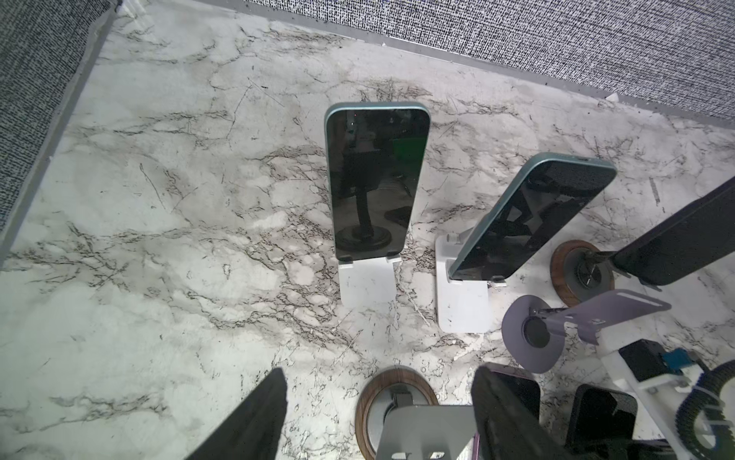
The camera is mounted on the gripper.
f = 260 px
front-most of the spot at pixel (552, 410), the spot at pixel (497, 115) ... spot at pixel (552, 410)
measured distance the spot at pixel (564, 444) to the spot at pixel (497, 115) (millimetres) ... 408
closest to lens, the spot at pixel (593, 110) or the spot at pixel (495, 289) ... spot at pixel (495, 289)
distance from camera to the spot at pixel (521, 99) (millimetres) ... 404
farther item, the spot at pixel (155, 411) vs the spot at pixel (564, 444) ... spot at pixel (564, 444)
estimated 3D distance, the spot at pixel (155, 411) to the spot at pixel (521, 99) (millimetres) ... 591
